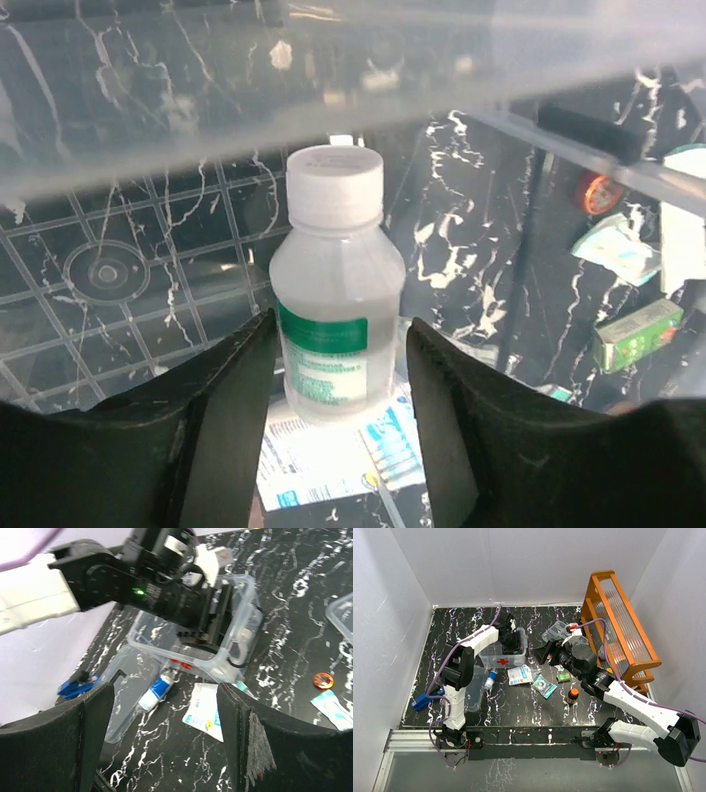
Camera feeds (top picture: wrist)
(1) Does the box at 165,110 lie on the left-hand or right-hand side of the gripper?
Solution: left
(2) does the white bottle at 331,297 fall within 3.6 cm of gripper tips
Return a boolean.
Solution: true
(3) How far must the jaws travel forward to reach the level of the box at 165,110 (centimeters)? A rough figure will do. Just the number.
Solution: 3
